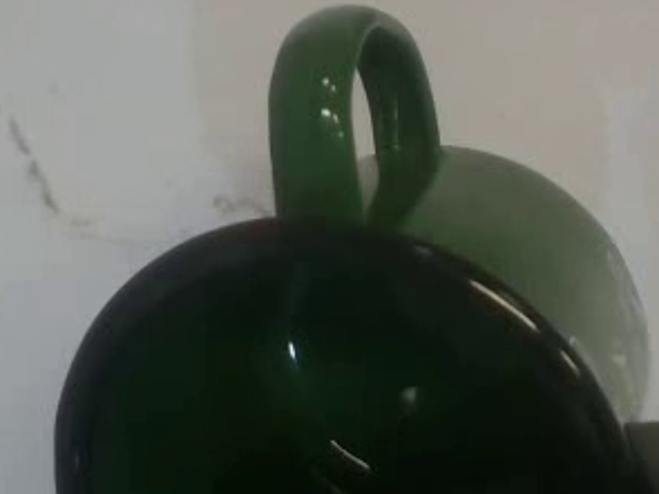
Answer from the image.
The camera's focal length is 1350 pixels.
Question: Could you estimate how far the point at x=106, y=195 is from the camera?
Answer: 33.0 cm

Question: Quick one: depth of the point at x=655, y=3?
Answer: 29.3 cm

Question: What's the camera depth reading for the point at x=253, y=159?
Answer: 31.9 cm

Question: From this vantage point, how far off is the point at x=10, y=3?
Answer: 33.9 cm

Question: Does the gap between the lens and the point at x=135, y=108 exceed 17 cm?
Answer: yes

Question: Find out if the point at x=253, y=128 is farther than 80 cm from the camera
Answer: no

